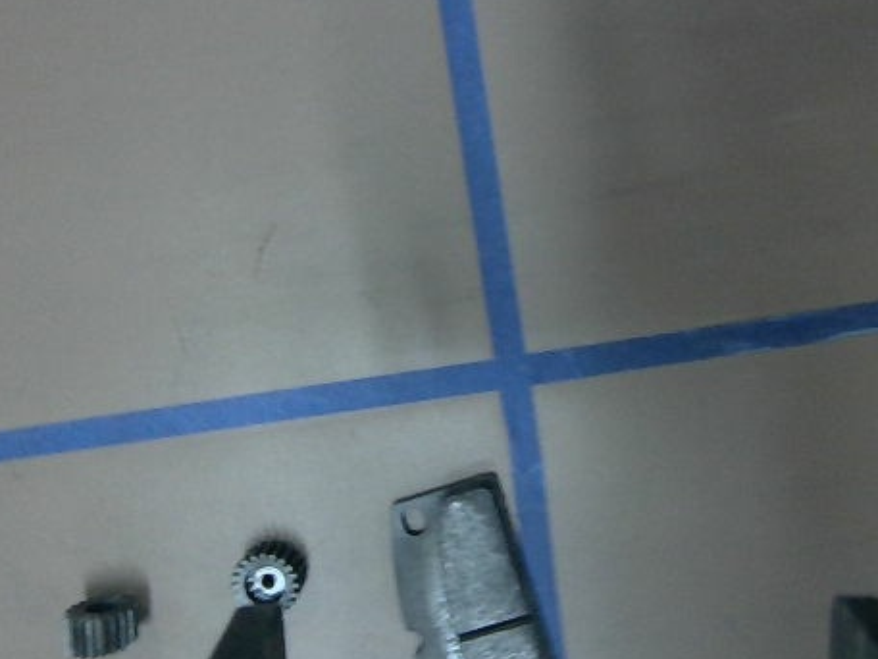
Query: Going 5 centimeters along the direction the fingers point: short of the small black gear near (103, 625) still? (Y/N)
Result: Y
Query: In this picture, the small black gear near (103, 625) is left of the gripper or right?
Result: left
Query: What vertical offset, in the gripper frame, lies between the small black gear near (103, 625) and the gripper's approach axis (centimetres)?
Result: down 5.4 centimeters
